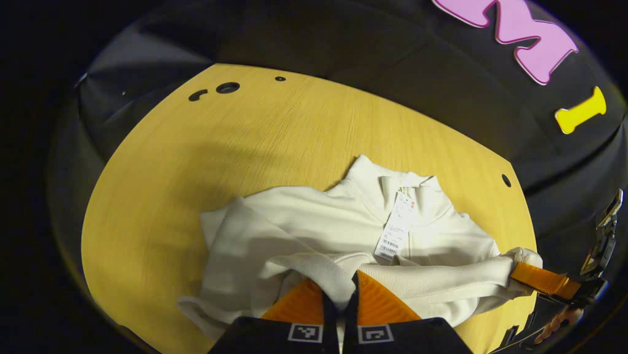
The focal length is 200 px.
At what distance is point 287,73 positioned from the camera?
464 mm

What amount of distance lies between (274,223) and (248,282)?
0.085 metres

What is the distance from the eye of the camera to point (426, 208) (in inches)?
10.91

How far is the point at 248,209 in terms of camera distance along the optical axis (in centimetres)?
20.3

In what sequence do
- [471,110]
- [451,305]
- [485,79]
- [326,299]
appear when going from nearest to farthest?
[326,299]
[451,305]
[485,79]
[471,110]

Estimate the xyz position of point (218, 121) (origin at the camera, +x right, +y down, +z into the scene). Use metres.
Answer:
(-0.182, -0.119, 0.329)

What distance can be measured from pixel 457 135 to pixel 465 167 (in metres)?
0.153

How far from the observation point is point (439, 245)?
246 millimetres

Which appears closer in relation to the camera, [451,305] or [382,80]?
[451,305]

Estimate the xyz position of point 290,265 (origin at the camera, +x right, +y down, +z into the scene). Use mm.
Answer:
(-18, 69, 125)

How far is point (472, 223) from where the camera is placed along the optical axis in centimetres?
27.4

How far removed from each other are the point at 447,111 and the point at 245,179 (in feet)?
1.711

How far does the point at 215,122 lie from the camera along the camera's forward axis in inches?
12.84

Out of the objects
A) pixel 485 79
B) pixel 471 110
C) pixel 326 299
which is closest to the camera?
pixel 326 299

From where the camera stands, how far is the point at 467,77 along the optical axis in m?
0.286

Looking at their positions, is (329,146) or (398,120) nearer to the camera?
(329,146)

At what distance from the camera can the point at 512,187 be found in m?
0.402

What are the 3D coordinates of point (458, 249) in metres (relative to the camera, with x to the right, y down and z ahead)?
(0.239, 0.137, 0.243)

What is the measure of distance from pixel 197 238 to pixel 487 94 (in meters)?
0.649

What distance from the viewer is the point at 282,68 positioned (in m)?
0.455

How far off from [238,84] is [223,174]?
286 millimetres

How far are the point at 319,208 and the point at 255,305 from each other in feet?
0.504

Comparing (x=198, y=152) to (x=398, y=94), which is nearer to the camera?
(x=198, y=152)
